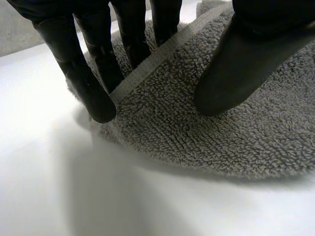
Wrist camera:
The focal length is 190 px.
* **pixel (x=39, y=79) distance to camera:** 42.6 centimetres
* **which farther pixel (x=4, y=136) or pixel (x=32, y=199):** pixel (x=4, y=136)
* **pixel (x=76, y=157) compared to pixel (x=17, y=47), nearer:** pixel (x=76, y=157)
* **3D dist pixel (x=39, y=79) to pixel (x=32, y=199):** 29.4 centimetres
* **measured distance pixel (x=32, y=162) to pixel (x=76, y=157):** 6.1 centimetres
* **pixel (x=4, y=136) → pixel (x=152, y=179) length:** 25.2 centimetres
